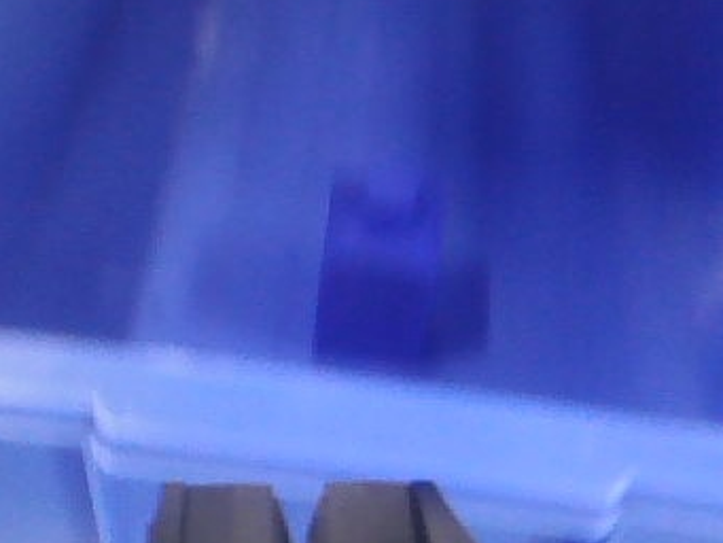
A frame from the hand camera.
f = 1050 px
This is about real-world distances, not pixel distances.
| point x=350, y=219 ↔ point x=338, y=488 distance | 301 mm. |
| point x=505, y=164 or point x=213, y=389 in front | Point x=213, y=389. |
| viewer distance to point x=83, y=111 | 546 mm. |
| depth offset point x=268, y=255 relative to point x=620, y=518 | 245 mm. |
